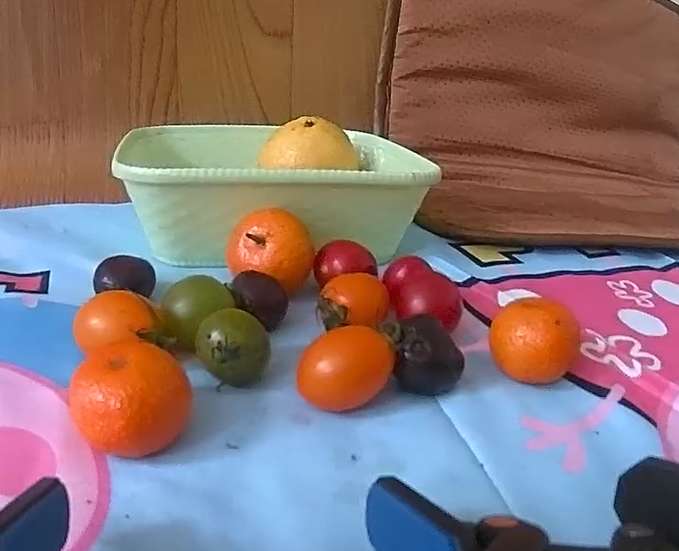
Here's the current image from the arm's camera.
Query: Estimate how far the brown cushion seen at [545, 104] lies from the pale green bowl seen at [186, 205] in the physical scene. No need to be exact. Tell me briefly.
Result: They're about 15 inches apart.
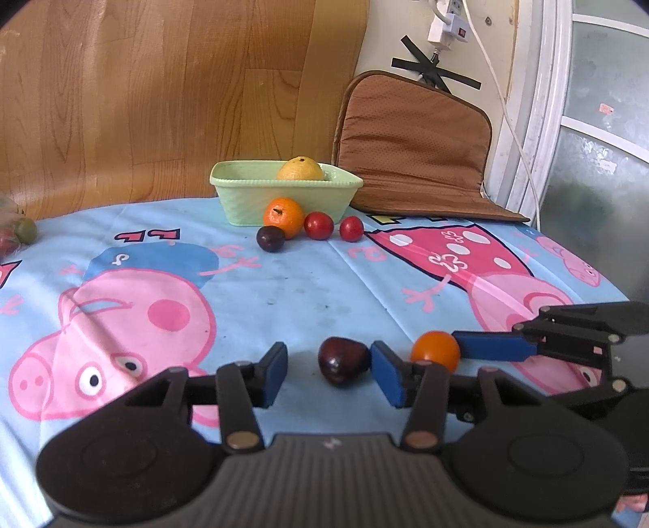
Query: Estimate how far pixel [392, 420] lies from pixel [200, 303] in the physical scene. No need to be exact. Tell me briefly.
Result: They're about 6 inches apart.
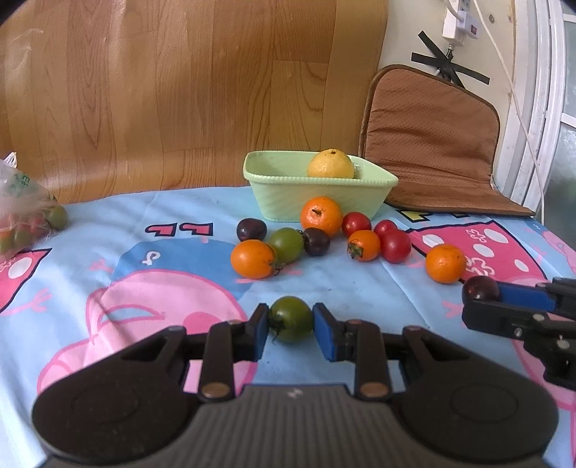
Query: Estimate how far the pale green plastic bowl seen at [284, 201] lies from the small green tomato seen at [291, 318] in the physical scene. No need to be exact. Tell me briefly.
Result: They're about 6 inches apart.
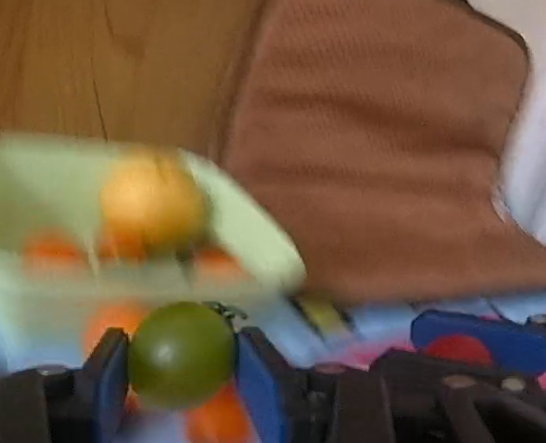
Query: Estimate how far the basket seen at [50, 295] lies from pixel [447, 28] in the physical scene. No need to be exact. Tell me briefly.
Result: They're about 17 inches apart.
